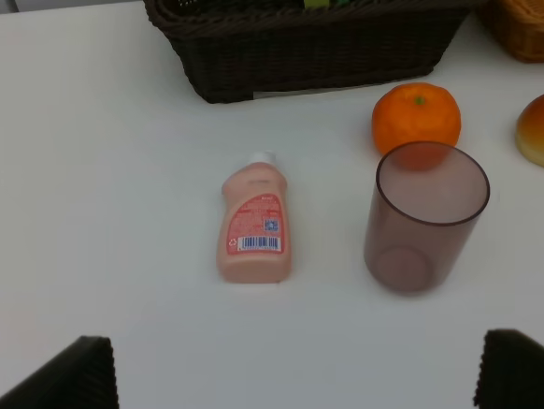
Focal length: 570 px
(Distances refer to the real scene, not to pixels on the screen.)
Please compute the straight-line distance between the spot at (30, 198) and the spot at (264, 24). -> ~23.4 centimeters
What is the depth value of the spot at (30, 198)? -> ~46.3 centimeters
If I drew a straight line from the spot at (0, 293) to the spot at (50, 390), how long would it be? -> ~35.4 centimeters
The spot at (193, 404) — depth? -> ~36.3 centimeters
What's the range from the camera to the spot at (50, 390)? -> ~9.5 centimeters
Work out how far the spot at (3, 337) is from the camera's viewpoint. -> ~39.0 centimeters
